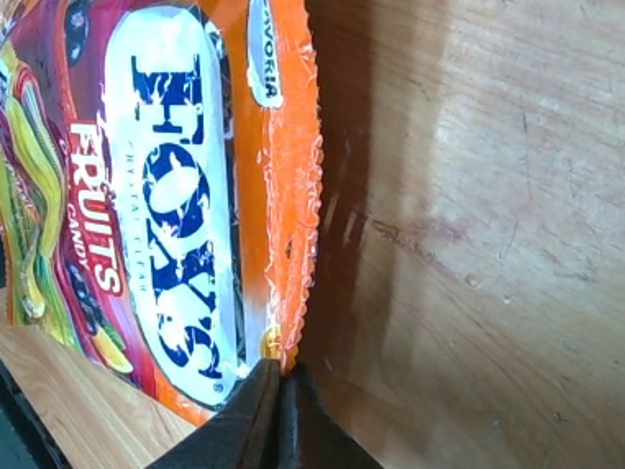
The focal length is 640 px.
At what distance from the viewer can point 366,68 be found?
5.28 inches

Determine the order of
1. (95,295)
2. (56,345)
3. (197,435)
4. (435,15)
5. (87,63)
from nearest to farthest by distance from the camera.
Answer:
(197,435) < (435,15) < (87,63) < (95,295) < (56,345)

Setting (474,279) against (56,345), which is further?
(56,345)

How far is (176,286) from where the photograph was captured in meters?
0.15

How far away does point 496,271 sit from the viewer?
4.64 inches

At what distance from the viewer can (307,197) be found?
4.97 inches

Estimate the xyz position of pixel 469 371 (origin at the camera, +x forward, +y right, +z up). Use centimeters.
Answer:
(12.5, 3.1, -2.7)

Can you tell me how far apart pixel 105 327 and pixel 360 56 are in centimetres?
10.6

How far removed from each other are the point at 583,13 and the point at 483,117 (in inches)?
0.90

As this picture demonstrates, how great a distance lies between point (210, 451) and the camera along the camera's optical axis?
3.47 inches

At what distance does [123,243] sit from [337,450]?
94 mm

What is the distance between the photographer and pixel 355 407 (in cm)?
15.1

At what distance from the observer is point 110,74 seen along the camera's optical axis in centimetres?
14.9

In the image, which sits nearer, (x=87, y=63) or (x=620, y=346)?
(x=620, y=346)

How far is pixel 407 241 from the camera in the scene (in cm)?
13.2

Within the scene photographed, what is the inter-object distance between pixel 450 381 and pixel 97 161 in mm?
100

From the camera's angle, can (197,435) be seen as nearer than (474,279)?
Yes

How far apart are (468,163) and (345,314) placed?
0.157 ft

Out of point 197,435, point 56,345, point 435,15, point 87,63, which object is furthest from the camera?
point 56,345

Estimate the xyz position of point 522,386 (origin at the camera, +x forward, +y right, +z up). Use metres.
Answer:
(0.117, 0.039, -0.028)

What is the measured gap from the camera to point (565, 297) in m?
0.11

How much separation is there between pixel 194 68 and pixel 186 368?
2.92 inches

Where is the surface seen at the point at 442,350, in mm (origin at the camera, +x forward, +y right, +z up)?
(129, 27, -24)
